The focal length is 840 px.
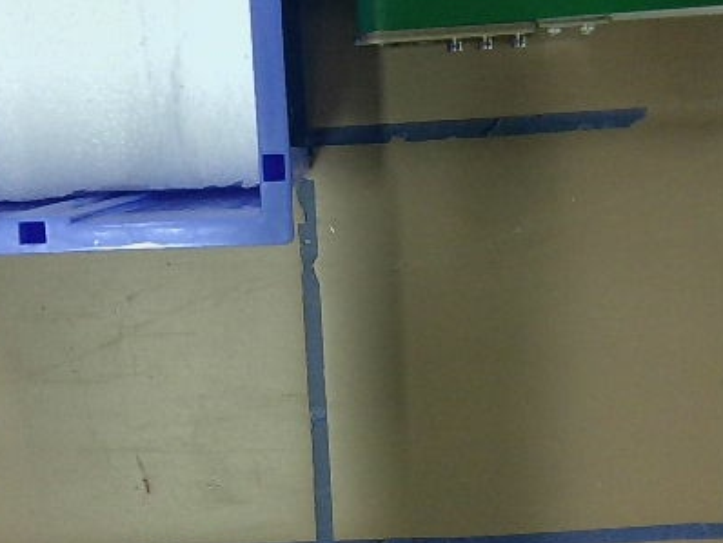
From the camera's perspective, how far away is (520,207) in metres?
0.467

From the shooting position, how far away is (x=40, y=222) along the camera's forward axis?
1.055 feet

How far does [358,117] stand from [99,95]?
13.5 cm

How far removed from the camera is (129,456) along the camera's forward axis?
1.589 ft

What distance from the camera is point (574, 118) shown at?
0.461m

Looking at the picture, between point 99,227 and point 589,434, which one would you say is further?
point 589,434

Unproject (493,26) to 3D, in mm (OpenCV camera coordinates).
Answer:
(58, -109, 381)

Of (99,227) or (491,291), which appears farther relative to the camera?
(491,291)

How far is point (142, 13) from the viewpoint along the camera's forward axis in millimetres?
416

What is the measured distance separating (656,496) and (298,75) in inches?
12.41

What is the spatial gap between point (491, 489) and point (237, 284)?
0.622ft

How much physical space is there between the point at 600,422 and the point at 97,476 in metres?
0.294

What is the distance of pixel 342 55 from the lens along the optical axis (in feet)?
1.485

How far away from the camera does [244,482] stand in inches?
19.20

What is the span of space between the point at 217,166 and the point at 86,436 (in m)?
0.181

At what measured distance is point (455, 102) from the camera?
1.502ft

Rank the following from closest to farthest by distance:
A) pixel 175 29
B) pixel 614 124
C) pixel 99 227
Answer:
1. pixel 99 227
2. pixel 175 29
3. pixel 614 124

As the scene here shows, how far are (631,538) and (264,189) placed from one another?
32.2 cm

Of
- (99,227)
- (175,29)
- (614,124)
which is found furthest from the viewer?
(614,124)

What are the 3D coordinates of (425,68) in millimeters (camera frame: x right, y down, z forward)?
(34, -109, 455)

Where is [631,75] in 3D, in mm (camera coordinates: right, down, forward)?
(144, -105, 458)

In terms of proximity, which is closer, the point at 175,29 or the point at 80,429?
the point at 175,29

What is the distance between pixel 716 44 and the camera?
1.497 ft
